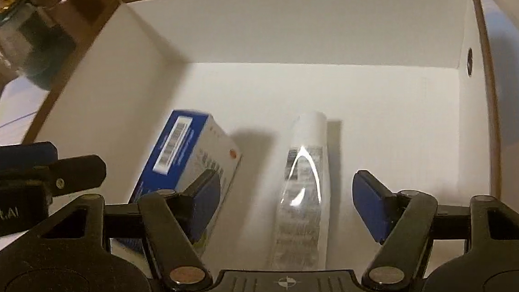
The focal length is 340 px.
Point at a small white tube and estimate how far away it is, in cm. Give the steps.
Pixel: (303, 209)
Edges: (281, 190), (329, 193)
Apparent span = √((329 − 281)² + (193 − 190)²) = 48 px
Real span ≈ 3.7 cm
Depth = focal length × real span / apparent span = 340 × 3.7 / 48 = 26.2 cm
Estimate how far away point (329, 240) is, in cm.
23.6
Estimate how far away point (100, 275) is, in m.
0.052
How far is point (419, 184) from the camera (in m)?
0.240
